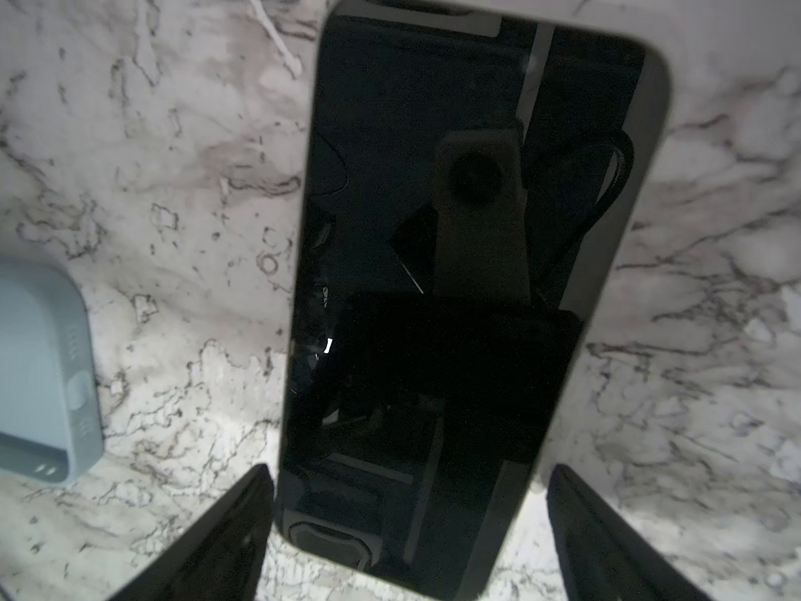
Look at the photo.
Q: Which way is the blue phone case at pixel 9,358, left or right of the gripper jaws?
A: Left.
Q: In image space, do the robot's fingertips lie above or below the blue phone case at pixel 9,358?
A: Below.
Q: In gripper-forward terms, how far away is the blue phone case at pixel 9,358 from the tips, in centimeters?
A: 3.4cm.
